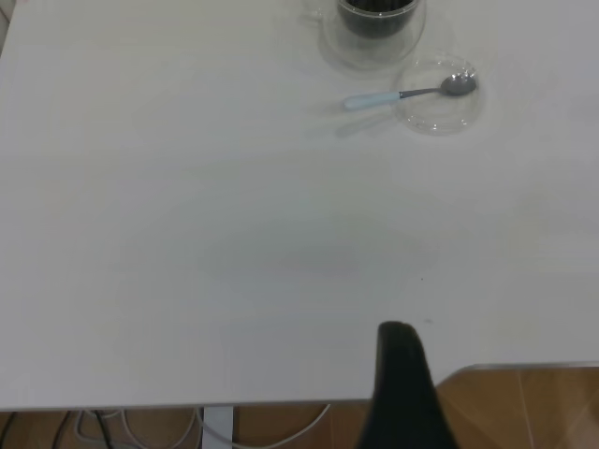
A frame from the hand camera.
Q1. Please tell me the depth of the spot at pixel (309, 215) as seen from the camera. Use cm. A rough figure will do.
A1. 52

Q2. Quick one: depth of the blue spoon at (402, 94), in cm? A rough figure will do.
A2. 57

Q3. Which one is more distant from the lens: the spot at pixel (86, 367) or the spot at pixel (250, 136)?
A3. spot at pixel (250, 136)

